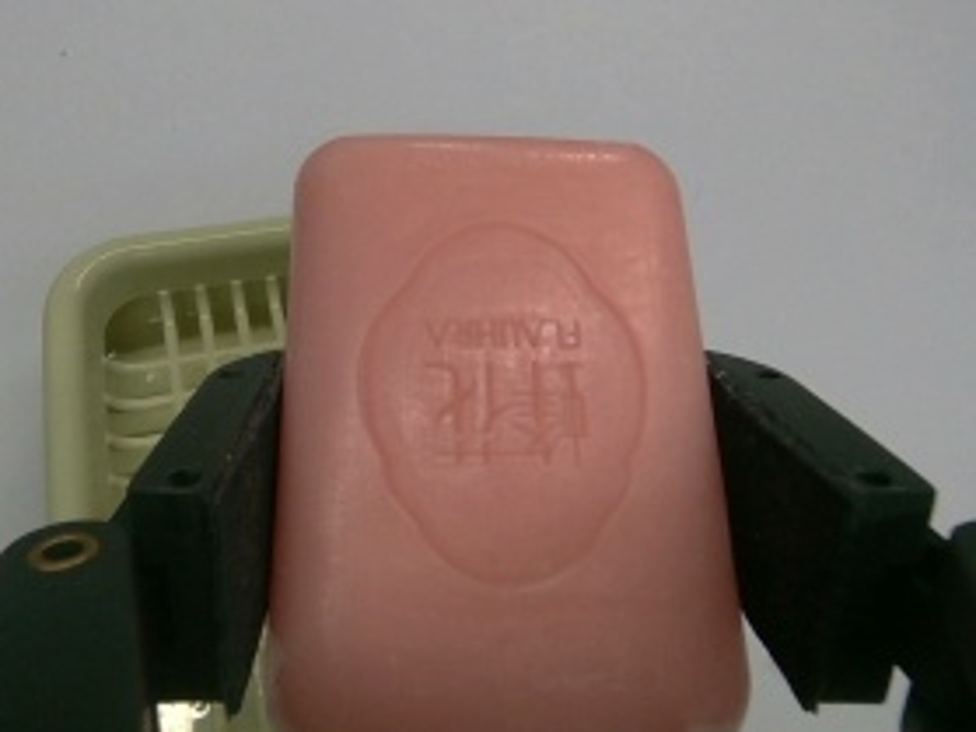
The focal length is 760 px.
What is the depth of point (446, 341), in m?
0.085
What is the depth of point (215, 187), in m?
0.227
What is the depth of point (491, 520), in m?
0.079
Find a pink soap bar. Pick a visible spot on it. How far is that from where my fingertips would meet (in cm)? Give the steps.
Where the fingertips would meet: pixel (478, 408), depth ≈ 11.2 cm
Pink soap bar: pixel (505, 604), depth ≈ 7.7 cm
Ahead = object depth - fingertip depth = 7.7 - 11.2 = -3.5 cm
Right of the fingertips ≈ -0.1 cm
Down from the fingertips ≈ 1.8 cm
Total distance = √(ahead² + right² + down²) = √((-3.5)² + (-0.1)² + 1.8²) = 3.9 cm
